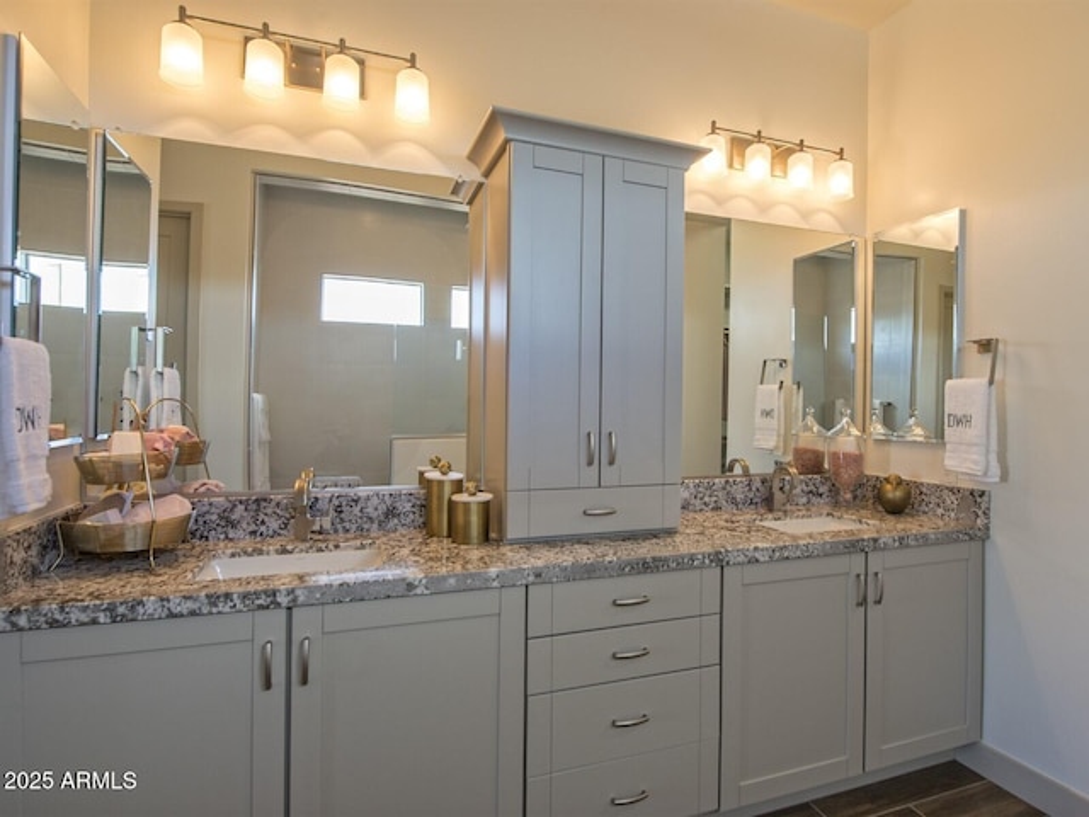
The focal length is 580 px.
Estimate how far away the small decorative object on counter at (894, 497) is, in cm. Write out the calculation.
Edge pixels: (894, 473), (894, 515)
True size ≈ 16.5 cm
Apparent size = 515 − 473 = 42 px
Distance from the camera = focal length × true size ÷ apparent size = 580 × 16.5 ÷ 42 = 227.9 cm
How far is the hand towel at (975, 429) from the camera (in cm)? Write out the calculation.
Edge pixels: (974, 377), (974, 478)
True size ≈ 35.2 cm
Apparent size = 478 − 377 = 101 px
Distance from the camera = focal length × true size ÷ apparent size = 580 × 35.2 ÷ 101 = 202.1 cm
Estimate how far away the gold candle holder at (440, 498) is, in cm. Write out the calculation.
Edge pixels: (445, 461), (439, 538)
True size ≈ 24.0 cm
Apparent size = √((445 − 439)² + (538 − 461)²) = 77 px
Distance from the camera = focal length × true size ÷ apparent size = 580 × 24.0 ÷ 77 = 180.8 cm
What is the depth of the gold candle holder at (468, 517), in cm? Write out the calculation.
Edge pixels: (470, 481), (470, 545)
True size ≈ 18.9 cm
Apparent size = 545 − 481 = 64 px
Distance from the camera = focal length × true size ÷ apparent size = 580 × 18.9 ÷ 64 = 171.3 cm
